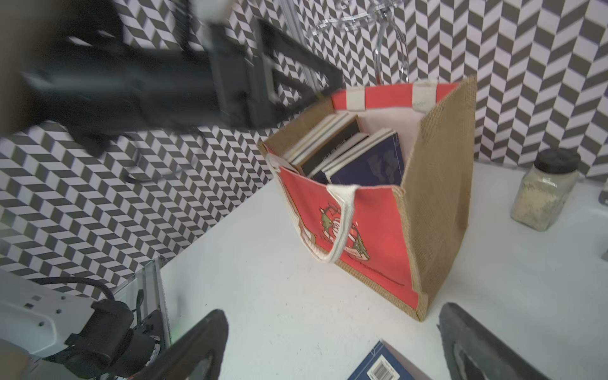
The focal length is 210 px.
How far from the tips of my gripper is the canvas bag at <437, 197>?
197 millimetres.
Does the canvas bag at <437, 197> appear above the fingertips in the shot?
Yes.
